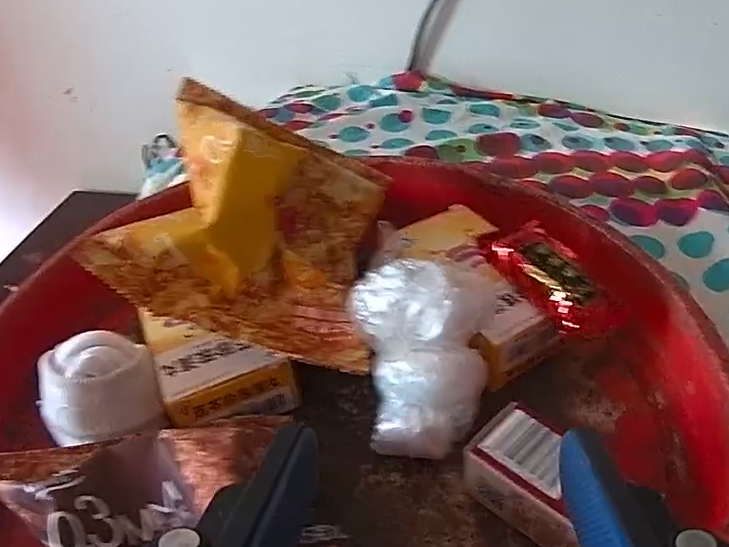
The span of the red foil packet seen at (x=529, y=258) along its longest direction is 5.8 centimetres.
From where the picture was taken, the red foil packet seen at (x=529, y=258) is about 22.1 centimetres away.
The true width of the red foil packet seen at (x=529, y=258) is 2.5 centimetres.
